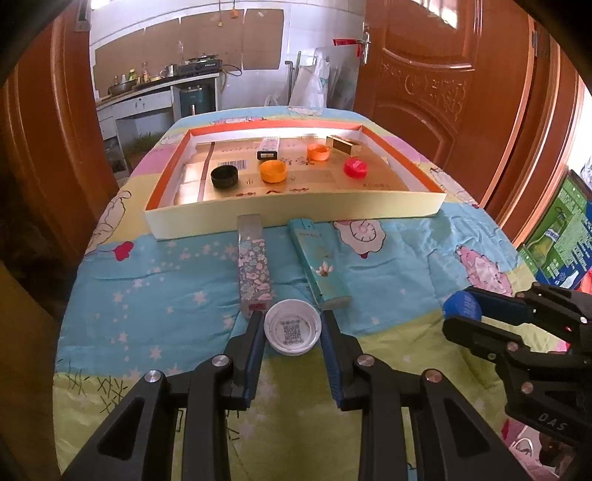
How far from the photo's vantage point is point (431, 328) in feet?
0.44

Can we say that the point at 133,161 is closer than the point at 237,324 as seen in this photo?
No

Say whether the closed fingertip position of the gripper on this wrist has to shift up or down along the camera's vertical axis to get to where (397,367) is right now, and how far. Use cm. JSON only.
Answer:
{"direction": "down", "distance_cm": 3.2}

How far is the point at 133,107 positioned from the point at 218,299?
179.2 centimetres

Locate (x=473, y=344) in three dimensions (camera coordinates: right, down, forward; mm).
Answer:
(100, 47, 90)

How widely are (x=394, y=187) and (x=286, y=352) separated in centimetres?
23.7

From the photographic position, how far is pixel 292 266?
165 mm

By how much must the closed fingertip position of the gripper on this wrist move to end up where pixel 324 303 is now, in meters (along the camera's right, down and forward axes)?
(0.020, -0.007, 0.009)

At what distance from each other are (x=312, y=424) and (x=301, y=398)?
0.055ft

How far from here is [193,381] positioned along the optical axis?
0.212 feet

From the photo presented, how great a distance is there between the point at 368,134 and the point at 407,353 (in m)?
0.34

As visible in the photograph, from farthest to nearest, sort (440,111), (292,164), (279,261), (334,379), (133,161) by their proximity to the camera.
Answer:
(133,161) > (440,111) > (292,164) > (279,261) > (334,379)

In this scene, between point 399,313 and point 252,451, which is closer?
point 252,451

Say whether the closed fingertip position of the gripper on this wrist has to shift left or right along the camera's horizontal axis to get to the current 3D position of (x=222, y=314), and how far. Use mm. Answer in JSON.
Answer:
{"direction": "left", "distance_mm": 45}

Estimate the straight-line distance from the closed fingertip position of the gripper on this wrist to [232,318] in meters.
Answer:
0.04

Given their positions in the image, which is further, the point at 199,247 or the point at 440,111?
the point at 440,111

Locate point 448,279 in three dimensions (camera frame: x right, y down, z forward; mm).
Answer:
(136, 18, 165)

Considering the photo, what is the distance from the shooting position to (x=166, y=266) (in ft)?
0.51

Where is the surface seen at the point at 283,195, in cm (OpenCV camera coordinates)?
(-0.8, -4.8, 17.0)

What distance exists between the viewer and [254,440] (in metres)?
0.09

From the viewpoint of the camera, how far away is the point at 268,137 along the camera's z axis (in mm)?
300

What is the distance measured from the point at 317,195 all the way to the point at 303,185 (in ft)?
0.22

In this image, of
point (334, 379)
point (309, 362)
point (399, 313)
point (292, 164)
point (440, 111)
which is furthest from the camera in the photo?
point (440, 111)

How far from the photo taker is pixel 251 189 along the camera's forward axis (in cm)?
22.4

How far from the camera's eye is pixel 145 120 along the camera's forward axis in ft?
4.43

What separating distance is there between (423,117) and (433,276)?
0.72 m

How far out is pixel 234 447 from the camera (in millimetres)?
84
